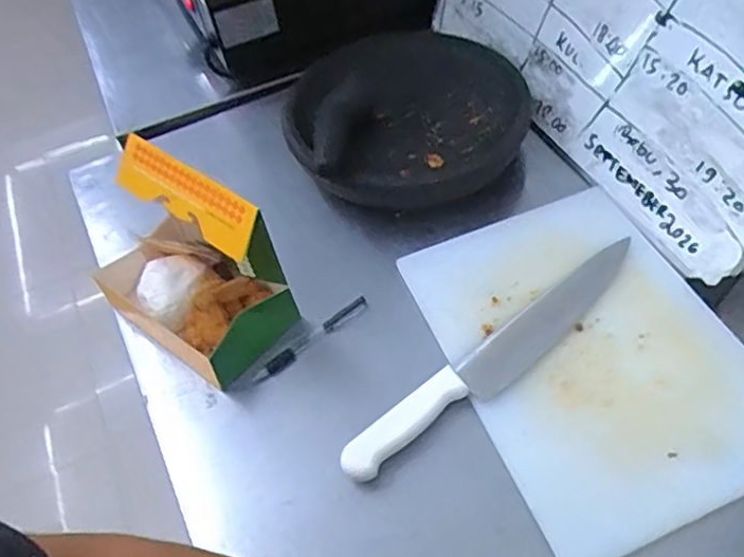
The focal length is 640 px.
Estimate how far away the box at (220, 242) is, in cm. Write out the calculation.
Edges: (115, 179), (300, 318)
Physical size across the view ≈ 21.7 cm
Size in the image = √((300 - 115)² + (318 - 179)²) = 231 px
Depth = focal length · physical size / size in the image = 640 · 21.7 / 231 = 60.1 cm
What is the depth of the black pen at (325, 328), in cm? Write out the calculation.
Edges: (253, 381), (364, 296)
Physical size across the view ≈ 14.0 cm
Size in the image = √((364 - 253)² + (381 - 296)²) = 140 px
Depth = focal length · physical size / size in the image = 640 · 14.0 / 140 = 64.0 cm
